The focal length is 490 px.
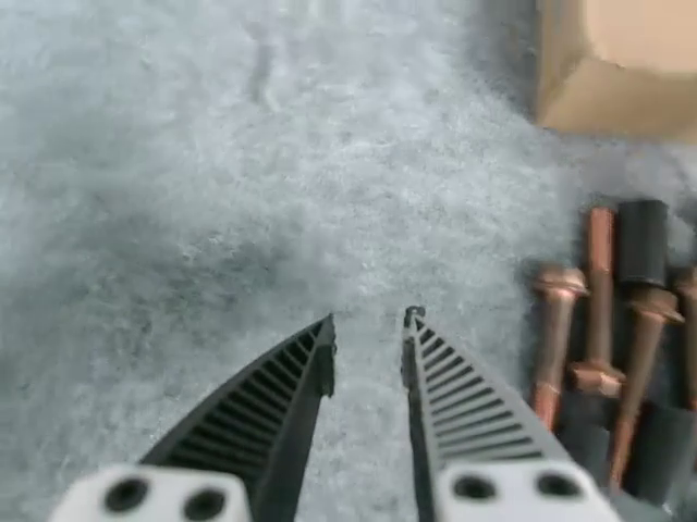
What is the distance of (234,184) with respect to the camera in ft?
0.70

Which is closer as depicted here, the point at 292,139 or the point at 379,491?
the point at 379,491

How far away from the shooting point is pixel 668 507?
166mm

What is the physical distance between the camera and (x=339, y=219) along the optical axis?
0.21 m

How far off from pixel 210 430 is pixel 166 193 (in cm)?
14.5

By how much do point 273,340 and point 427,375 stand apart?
0.10 meters

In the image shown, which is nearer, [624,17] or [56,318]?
[56,318]

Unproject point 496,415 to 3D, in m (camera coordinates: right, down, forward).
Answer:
(0.027, 0.029, 0.091)

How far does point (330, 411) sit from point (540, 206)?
123 millimetres

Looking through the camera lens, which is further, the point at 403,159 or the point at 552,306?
the point at 403,159

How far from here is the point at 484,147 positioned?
218mm

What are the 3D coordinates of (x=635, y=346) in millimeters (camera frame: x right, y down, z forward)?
(108, 32, 185)

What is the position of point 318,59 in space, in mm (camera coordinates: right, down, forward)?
(-14, -95, 231)

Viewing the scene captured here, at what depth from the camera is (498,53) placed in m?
0.23

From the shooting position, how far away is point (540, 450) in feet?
0.27

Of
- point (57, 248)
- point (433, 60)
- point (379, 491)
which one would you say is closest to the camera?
point (379, 491)

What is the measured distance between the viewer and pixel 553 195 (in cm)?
21.2

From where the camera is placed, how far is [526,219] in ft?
0.69

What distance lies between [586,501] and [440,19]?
22.5 cm

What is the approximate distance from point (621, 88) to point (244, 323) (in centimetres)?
16.9

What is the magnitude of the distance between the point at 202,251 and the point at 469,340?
11.6cm

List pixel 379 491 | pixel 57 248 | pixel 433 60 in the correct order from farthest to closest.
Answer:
pixel 433 60 → pixel 57 248 → pixel 379 491

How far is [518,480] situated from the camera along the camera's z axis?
2.92 inches
